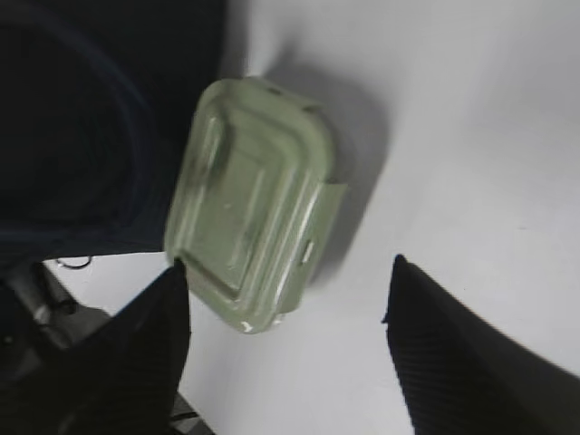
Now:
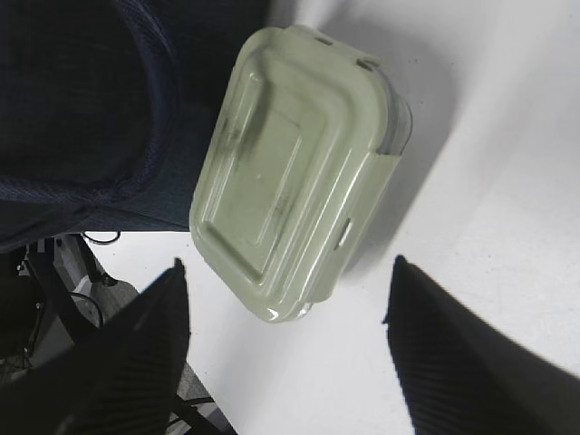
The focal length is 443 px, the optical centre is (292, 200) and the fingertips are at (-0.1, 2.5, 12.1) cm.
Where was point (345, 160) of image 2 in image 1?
[302, 190]
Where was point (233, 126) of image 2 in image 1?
[200, 163]
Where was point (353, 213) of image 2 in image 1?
[312, 234]
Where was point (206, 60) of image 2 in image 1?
[168, 105]
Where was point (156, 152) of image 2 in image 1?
[138, 191]
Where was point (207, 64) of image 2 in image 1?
[170, 108]
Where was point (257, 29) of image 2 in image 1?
[215, 79]
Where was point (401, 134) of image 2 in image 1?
[345, 164]
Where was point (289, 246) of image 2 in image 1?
[260, 265]
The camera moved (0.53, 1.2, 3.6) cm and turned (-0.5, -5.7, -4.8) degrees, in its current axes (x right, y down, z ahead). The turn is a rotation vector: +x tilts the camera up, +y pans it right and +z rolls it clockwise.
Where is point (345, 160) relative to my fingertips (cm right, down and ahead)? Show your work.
Same point in image 1: (302, 190)
Lens distortion: small
With the camera's turn undone = (302, 190) rotated by (0.5, 5.7, 4.8) degrees = (347, 189)
Parallax in y = 189 − 160 = 29 px
Pixels from centre = 189 − 200 = -11 px
Depth = (focal length × move down − pixels from centre × move ahead) / parallax = (443 × 1.2 − (-11) × 3.6) / 29 = (531.6 − (-39.6)) / 29 = 571.2 / 29 = 19.7 cm
Right of the camera = (x − centre x) × depth / focal length = (345 − 292) × 19.7 / 443 = 2.4 cm
Down from the camera = (y − centre y) × depth / focal length = (160 − 200) × 19.7 / 443 = -1.8 cm
Offset = (right, down, depth) − fingertips = (2.4, -1.8, 19.7) − (-0.1, 2.5, 12.1) = (2.5, -4.3, 7.6) cm
Would the fingertips close on that exact spot? no
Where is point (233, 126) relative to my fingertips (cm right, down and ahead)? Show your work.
Same point in image 1: (200, 163)
Lens distortion: small
With the camera's turn undone = (200, 163) rotated by (0.5, 5.7, 4.8) degrees = (249, 154)
Parallax in y = 154 − 126 = 28 px
Pixels from centre = 154 − 200 = -46 px
Depth = (focal length × move down − pixels from centre × move ahead) / parallax = (443 × 1.2 − (-46) × 3.6) / 28 = (531.6 − (-165.6)) / 28 = 697.2 / 28 = 24.9 cm
Right of the camera = (x − centre x) × depth / focal length = (233 − 292) × 24.9 / 443 = -3.3 cm
Down from the camera = (y − centre y) × depth / focal length = (126 − 200) × 24.9 / 443 = -4.2 cm
Offset = (right, down, depth) − fingertips = (-3.3, -4.2, 24.9) − (-0.1, 2.5, 12.1) = (-3.2, -6.7, 12.8) cm
Would the fingertips close on that exact spot? no
